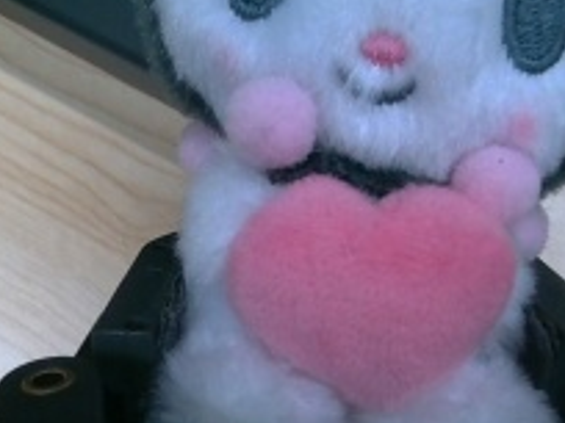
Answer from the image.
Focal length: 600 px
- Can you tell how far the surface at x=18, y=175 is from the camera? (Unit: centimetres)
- About 18.3 cm
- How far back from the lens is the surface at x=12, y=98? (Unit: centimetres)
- About 18.7 cm
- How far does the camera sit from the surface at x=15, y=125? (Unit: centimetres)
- About 18.6 cm
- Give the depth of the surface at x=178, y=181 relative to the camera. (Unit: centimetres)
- About 18.4 cm
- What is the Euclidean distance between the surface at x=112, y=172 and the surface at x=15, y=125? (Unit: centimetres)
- About 3.3 cm
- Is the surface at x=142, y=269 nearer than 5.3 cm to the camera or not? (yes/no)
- No
